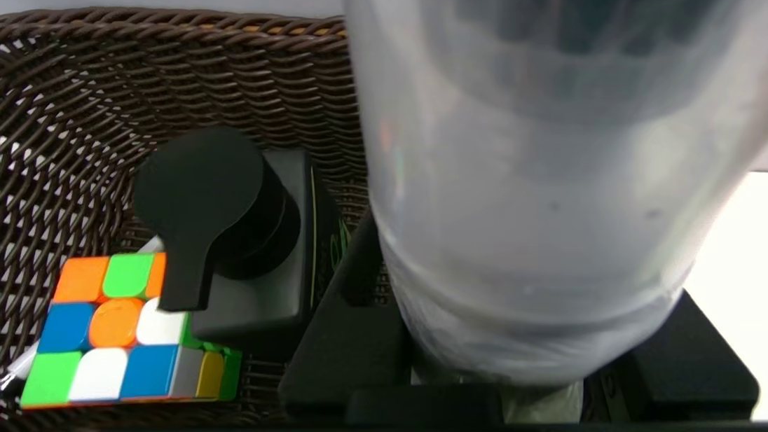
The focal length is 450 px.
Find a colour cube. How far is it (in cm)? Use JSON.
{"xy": [120, 334], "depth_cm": 17.2}
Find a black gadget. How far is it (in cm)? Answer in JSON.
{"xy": [239, 243], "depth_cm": 11.4}
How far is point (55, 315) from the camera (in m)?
0.176
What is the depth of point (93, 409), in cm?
17.2
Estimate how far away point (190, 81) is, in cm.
21.6
